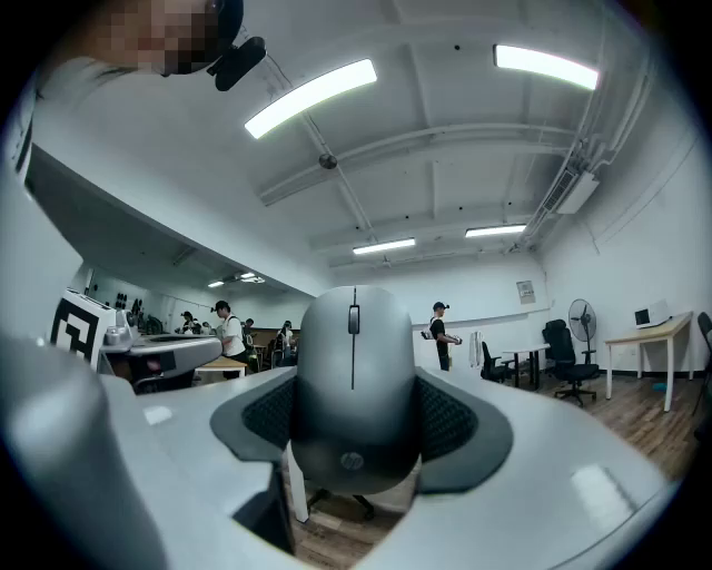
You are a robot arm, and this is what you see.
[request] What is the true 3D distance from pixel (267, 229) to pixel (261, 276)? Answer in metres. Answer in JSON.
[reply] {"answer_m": 0.85}
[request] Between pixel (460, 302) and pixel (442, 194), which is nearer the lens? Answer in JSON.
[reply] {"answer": "pixel (442, 194)"}
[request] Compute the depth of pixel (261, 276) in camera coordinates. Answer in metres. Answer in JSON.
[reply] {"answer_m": 2.73}
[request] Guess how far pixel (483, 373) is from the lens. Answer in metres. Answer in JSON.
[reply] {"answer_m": 2.43}
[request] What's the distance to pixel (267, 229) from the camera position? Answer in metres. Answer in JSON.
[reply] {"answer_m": 2.74}
